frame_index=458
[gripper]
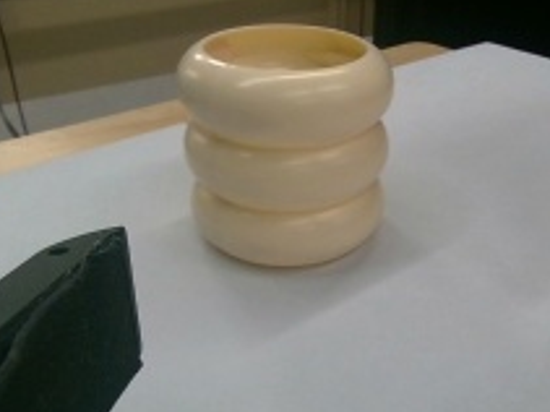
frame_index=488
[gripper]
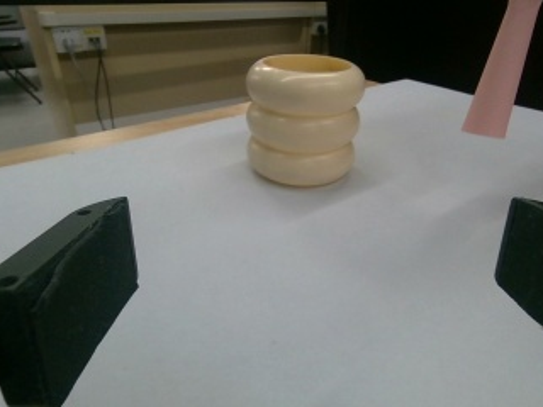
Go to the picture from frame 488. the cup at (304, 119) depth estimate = 30 centimeters
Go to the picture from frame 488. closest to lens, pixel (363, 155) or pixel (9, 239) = Pixel (9, 239)
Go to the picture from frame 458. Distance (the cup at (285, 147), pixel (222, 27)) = 151 centimeters
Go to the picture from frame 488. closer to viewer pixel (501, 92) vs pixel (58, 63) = Pixel (501, 92)
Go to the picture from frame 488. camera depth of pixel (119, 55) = 142 centimeters
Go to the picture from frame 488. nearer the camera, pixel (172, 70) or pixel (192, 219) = Pixel (192, 219)
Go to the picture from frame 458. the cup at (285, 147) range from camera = 25 centimeters
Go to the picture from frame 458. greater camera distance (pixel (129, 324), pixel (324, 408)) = Pixel (324, 408)
